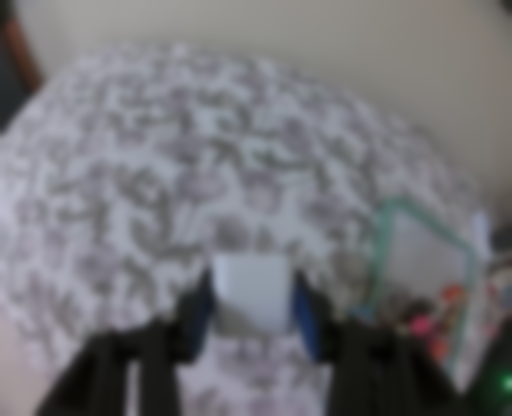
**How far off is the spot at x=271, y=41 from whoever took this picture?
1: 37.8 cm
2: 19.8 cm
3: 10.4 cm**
1

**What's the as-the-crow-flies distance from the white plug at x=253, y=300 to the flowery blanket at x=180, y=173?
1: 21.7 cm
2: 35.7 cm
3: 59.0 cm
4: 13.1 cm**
1

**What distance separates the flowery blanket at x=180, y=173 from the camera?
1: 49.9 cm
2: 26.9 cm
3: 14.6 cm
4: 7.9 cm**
2

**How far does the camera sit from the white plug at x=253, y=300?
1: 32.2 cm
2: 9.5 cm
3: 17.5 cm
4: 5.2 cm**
2

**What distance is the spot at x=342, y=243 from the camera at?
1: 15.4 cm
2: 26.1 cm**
2

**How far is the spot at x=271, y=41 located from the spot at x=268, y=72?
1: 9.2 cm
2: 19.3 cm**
1

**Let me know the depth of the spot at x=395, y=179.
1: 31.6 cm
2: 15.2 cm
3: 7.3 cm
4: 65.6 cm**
1

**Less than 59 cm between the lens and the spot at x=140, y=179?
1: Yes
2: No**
1

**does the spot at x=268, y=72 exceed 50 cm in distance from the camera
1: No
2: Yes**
1

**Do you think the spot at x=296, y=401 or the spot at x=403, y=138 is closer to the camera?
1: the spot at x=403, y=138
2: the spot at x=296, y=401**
2

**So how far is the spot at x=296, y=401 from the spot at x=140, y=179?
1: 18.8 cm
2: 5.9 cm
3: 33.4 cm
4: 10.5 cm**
3

